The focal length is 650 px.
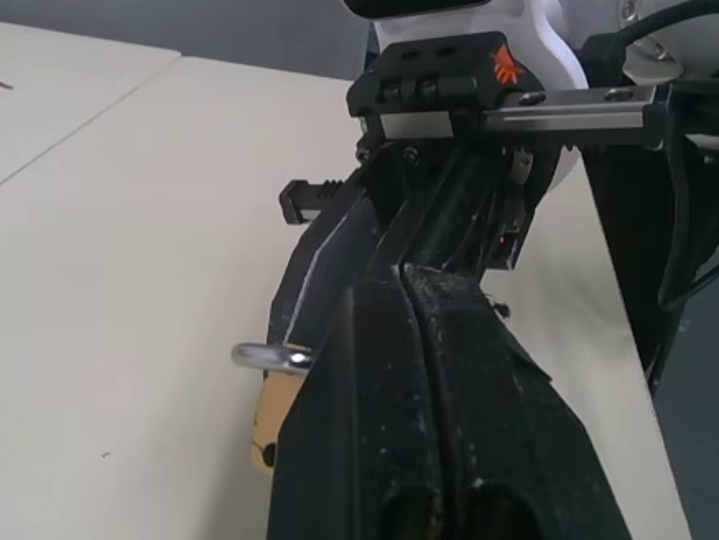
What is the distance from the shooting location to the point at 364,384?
2.61 inches

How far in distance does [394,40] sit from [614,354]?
22.5cm

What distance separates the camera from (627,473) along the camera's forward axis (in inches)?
10.73

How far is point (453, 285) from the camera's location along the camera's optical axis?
0.09 meters

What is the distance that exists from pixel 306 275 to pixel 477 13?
80 mm

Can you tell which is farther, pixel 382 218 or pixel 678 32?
pixel 678 32

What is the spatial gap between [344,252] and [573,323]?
0.24m

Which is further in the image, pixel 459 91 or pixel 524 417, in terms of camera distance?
pixel 459 91

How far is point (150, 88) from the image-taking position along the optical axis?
55.9cm

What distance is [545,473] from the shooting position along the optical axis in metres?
0.06

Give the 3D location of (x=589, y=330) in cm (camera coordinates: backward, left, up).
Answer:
(-34.5, -12.0, -3.2)

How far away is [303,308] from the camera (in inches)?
5.06

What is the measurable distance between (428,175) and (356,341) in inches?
3.67

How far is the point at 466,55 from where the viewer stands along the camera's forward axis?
157mm

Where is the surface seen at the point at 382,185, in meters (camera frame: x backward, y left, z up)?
(-0.166, -0.006, 0.021)

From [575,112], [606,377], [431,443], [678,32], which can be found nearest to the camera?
[431,443]

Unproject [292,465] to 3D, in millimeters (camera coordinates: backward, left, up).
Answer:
(-68, 7, -20)

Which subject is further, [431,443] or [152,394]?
[152,394]

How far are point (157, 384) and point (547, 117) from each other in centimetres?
20.4

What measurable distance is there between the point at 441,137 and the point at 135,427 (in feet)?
0.58

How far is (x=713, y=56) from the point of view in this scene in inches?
9.70

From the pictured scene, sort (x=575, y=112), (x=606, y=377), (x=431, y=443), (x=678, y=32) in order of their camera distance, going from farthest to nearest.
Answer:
(x=606, y=377)
(x=678, y=32)
(x=575, y=112)
(x=431, y=443)

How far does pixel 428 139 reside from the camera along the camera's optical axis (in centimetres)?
16.4
